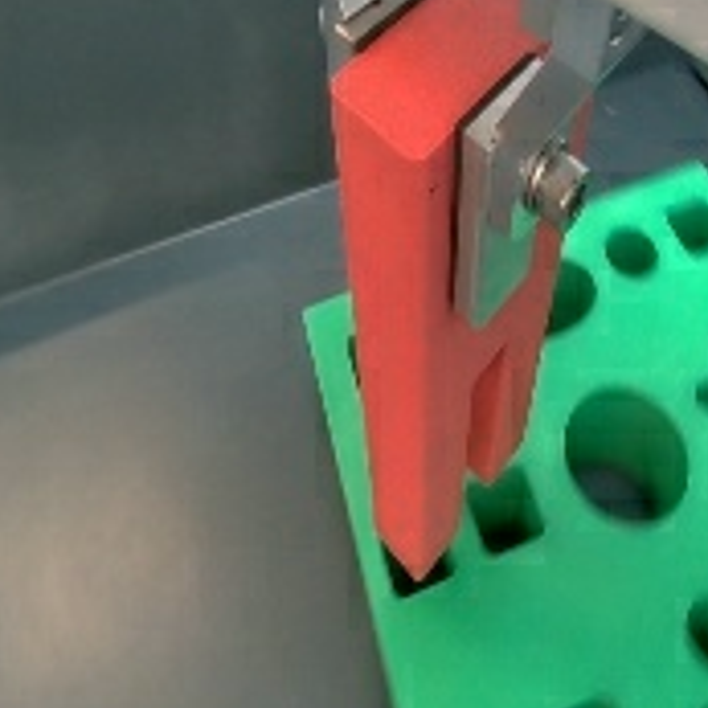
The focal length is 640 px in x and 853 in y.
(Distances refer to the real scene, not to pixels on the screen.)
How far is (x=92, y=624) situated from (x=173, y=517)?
52 millimetres

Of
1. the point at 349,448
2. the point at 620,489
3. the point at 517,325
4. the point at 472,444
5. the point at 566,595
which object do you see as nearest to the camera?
the point at 517,325

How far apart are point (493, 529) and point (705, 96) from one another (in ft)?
1.027

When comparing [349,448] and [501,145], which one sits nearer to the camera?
[501,145]

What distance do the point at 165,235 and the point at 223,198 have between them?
42 millimetres

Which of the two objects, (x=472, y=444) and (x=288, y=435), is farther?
(x=288, y=435)

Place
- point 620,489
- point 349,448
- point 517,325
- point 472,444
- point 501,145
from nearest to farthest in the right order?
point 501,145, point 517,325, point 472,444, point 349,448, point 620,489

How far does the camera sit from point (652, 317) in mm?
299

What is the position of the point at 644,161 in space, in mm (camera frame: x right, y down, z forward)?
(197, -98, 419)

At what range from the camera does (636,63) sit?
0.456 m

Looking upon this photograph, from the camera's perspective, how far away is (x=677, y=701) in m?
0.220

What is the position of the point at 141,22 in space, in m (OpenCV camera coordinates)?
(-0.119, -0.140, 0.369)

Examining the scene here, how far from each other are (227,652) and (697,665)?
201 mm

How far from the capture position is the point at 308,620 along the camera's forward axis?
0.991 feet

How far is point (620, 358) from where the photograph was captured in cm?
29.0

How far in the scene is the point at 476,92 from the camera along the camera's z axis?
10.9 centimetres

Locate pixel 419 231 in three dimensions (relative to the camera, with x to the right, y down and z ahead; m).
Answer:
(0.012, -0.017, 0.116)

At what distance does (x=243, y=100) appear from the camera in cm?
40.2

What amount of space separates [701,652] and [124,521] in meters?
0.276

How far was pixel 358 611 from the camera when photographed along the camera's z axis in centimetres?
30.1

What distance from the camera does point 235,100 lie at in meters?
0.401

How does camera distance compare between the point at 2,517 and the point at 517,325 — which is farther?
the point at 2,517

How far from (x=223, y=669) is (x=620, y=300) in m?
0.231
